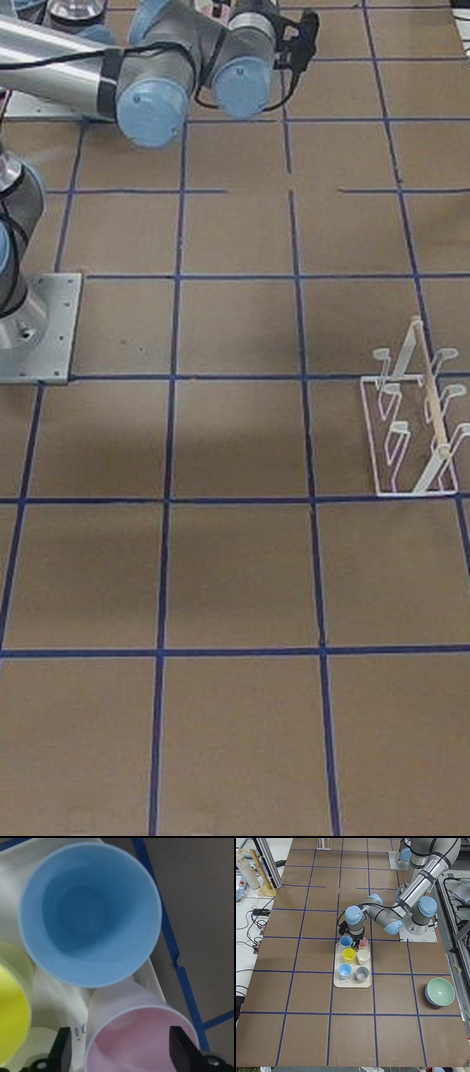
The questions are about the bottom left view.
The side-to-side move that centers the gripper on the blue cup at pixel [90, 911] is 0.022 m to the left.
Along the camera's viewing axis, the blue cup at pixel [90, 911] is 0.193 m out.
